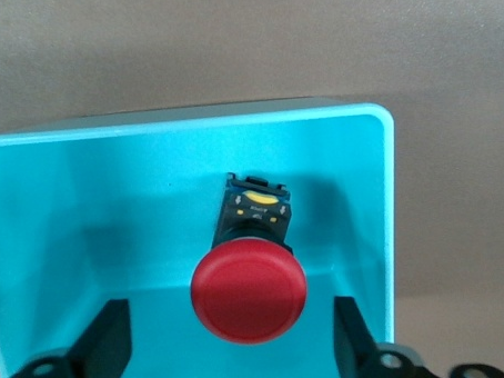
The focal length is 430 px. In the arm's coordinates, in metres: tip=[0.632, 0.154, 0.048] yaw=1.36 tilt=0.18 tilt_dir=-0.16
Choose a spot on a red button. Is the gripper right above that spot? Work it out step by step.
Red button: pixel (248, 294)
Going straight down, the gripper lands at: (232, 314)
Offset right in the picture ≈ 0.007 m
Offset up in the picture ≈ 0.023 m
Picture right, in the arm's axes = (cos(yaw), sin(yaw)) = (cos(1.36), sin(1.36)) = (0.209, 0.978)
Picture up, in the arm's axes = (-sin(yaw), cos(yaw)) = (-0.978, 0.209)
Move = offset right × picture right + offset up × picture up = 0.007 × (0.209, 0.978) + 0.023 × (-0.978, 0.209) = (-0.021, 0.012) m
Goal = tip + move = (0.632, 0.154) + (-0.021, 0.012) = (0.611, 0.166) m
Distance to move = √((-0.021)² + 0.012²) = 0.024 m
Lined up (within 0.02 m)? 0.024 ≥ 0.02, so no
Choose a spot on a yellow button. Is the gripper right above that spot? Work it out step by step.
Yellow button: pixel (258, 197)
Going straight down, the gripper lands at: (232, 314)
Offset right in the picture ≈ 0.011 m
Offset up in the picture ≈ 0.041 m
Picture right, in the arm's axes = (cos(yaw), sin(yaw)) = (cos(1.36), sin(1.36)) = (0.209, 0.978)
Picture up, in the arm's axes = (-sin(yaw), cos(yaw)) = (-0.978, 0.209)
Move = offset right × picture right + offset up × picture up = 0.011 × (0.209, 0.978) + 0.041 × (-0.978, 0.209) = (-0.038, 0.019) m
Goal = tip + move = (0.632, 0.154) + (-0.038, 0.019) = (0.594, 0.173) m
Distance to move = √((-0.038)² + 0.019²) = 0.042 m
Lined up (within 0.02 m)? 0.042 ≥ 0.02, so no
